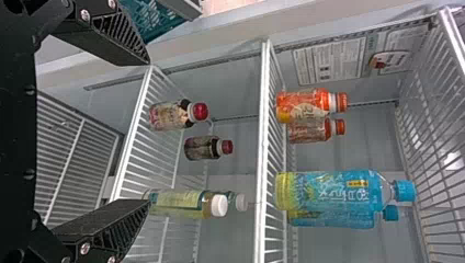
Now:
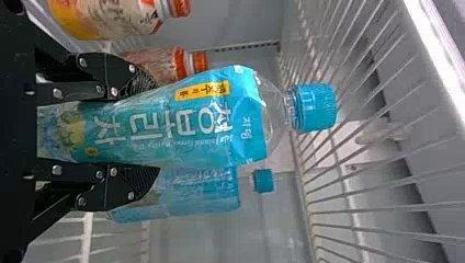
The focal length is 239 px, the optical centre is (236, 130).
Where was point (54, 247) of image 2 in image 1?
[234, 234]
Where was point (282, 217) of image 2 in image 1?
[400, 241]
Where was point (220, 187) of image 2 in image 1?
[361, 216]
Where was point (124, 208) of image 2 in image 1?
[298, 218]
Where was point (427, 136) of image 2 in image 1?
out of view
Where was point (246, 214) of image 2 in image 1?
[368, 234]
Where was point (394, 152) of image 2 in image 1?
out of view
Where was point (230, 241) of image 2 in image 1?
[356, 252]
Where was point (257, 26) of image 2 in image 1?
[379, 92]
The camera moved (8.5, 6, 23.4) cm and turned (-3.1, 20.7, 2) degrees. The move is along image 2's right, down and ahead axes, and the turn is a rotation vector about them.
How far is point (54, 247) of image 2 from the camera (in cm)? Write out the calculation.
Same point in image 1: (234, 234)
Lens distortion: small
Without the rotation = (234, 234) rotated by (3.1, -20.7, -2) degrees = (148, 227)
Shift in x = 148 − 54 = 94 px
Pixels from centre = 148 − 236 = -88 px
Depth = (focal length × move right − pixels from centre × move ahead) ÷ shift = (239 × 8.5 − (-88) × 23.4) ÷ 94 = (2031.5 − (-2059.2)) ÷ 94 = 4090.7 ÷ 94 = 43.5 cm
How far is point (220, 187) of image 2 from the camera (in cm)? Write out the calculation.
Same point in image 1: (361, 216)
Lens distortion: small
Without the rotation = (361, 216) rotated by (3.1, -20.7, -2) degrees = (266, 191)
Shift in x = 266 − 220 = 46 px
Pixels from centre = 266 − 236 = 30 px
Depth = (focal length × move right − pixels from centre × move ahead) ÷ shift = (239 × 8.5 − 30 × 23.4) ÷ 46 = (2031.5 − 702) ÷ 46 = 1329.5 ÷ 46 = 28.9 cm
